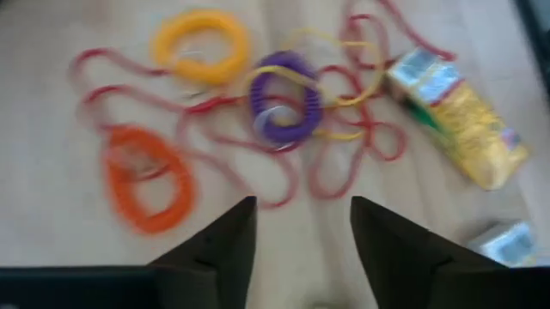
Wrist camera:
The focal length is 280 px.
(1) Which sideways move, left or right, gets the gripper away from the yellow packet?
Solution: left
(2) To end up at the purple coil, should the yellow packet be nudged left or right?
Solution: left
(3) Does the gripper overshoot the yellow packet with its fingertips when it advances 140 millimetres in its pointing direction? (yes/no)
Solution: Yes.
